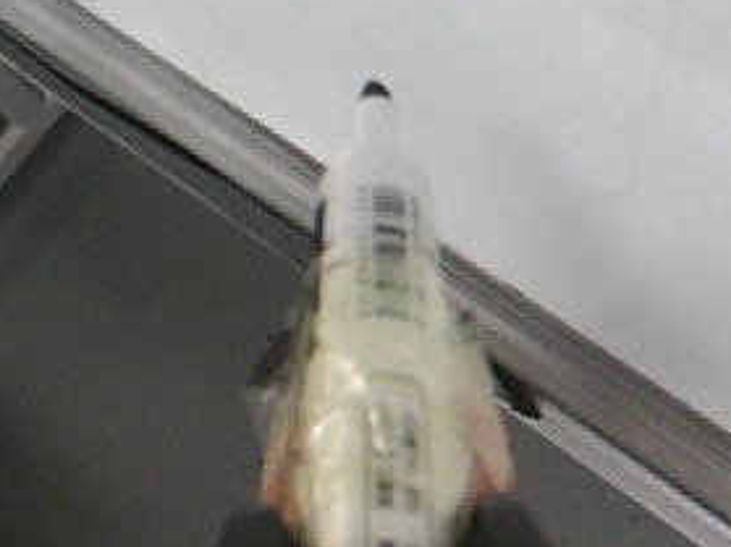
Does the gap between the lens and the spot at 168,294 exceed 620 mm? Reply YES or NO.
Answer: YES
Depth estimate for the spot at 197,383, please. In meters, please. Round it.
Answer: 1.20 m from the camera.
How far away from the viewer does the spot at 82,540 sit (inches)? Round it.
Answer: It's about 46 in away.
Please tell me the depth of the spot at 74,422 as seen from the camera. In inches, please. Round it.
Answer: Maybe 48 in.
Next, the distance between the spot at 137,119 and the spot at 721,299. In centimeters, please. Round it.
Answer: Close to 18 cm.
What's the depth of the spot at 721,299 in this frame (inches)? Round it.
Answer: 10 in, roughly.
